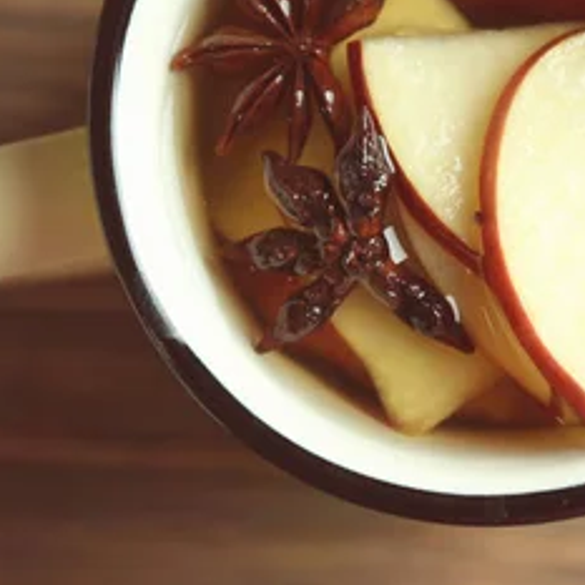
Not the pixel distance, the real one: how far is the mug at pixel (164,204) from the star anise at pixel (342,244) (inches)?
0.8
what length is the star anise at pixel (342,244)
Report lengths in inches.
1.2
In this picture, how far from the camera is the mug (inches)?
10.6
